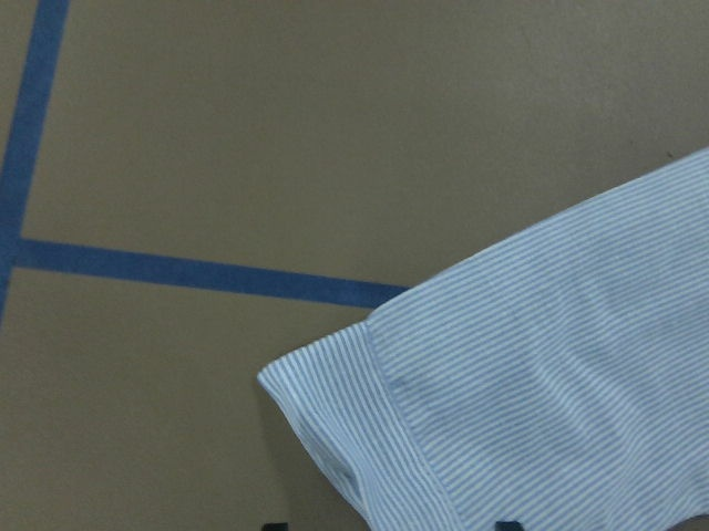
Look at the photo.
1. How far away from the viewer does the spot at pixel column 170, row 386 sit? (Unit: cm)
17.5
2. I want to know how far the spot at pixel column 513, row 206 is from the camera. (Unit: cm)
21.1
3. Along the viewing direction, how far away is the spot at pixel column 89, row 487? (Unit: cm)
16.6
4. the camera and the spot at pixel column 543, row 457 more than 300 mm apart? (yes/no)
No
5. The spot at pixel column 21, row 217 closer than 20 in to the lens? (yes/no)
Yes
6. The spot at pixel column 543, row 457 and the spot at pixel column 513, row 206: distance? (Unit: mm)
99
